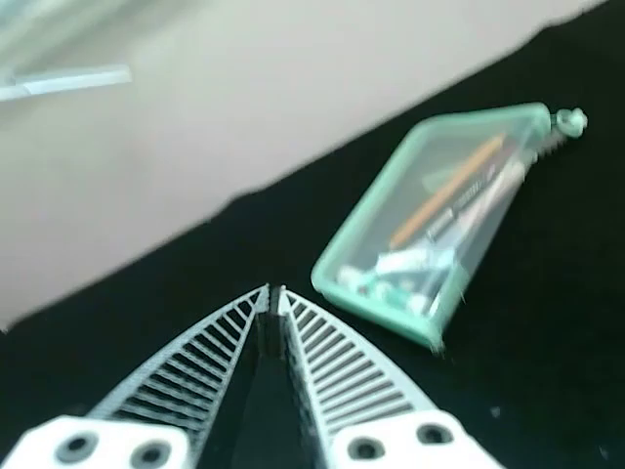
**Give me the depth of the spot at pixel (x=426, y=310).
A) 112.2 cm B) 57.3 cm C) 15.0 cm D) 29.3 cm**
D

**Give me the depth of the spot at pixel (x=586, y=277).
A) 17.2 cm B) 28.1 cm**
B

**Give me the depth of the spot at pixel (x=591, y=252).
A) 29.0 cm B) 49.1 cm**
A

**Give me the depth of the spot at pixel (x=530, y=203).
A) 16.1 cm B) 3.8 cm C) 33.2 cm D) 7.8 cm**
C

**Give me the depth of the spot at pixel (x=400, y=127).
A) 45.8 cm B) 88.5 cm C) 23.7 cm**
A

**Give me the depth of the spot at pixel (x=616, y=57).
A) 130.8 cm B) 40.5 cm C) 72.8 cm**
B

